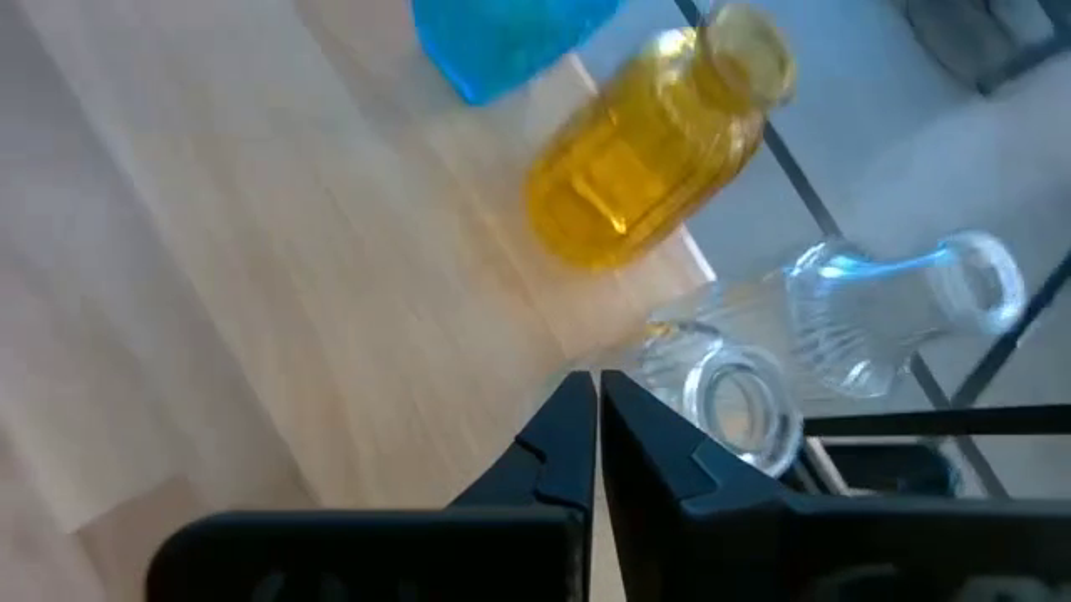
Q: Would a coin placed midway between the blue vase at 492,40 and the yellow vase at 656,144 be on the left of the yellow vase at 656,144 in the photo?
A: yes
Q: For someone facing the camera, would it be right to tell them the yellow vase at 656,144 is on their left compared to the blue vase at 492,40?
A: yes
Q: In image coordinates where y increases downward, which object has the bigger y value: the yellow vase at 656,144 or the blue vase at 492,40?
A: the yellow vase
